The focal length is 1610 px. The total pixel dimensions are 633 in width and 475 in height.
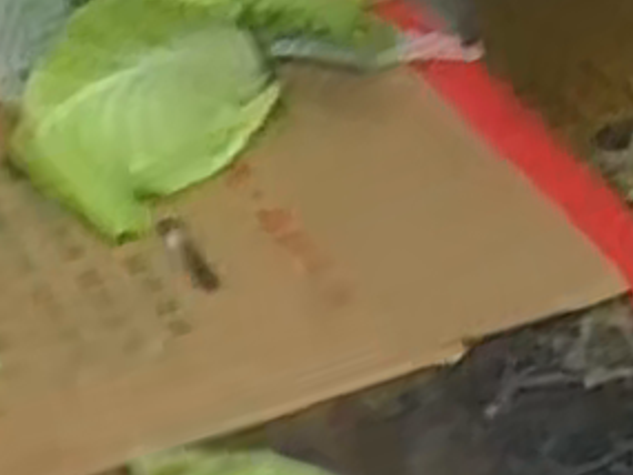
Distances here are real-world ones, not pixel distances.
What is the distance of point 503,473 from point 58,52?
1.087 feet

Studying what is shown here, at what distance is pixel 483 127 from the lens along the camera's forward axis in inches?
39.41

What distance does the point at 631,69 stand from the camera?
2.016m

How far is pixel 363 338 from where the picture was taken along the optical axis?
87.1cm

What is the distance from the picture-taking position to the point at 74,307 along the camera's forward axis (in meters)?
0.852

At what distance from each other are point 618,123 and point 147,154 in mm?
294

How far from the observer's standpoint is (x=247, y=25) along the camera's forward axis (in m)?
0.919

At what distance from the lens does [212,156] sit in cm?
92.8

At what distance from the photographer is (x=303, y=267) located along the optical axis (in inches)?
35.32

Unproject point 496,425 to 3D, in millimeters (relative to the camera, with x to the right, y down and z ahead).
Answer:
(91, 96, 843)

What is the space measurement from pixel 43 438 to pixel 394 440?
176 millimetres

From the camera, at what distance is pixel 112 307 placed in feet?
2.813

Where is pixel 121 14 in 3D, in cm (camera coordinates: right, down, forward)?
(-10.8, -12.4, 88.8)

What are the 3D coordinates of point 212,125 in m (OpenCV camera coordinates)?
(-0.060, -0.064, 0.926)

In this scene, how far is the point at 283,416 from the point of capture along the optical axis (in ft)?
2.757
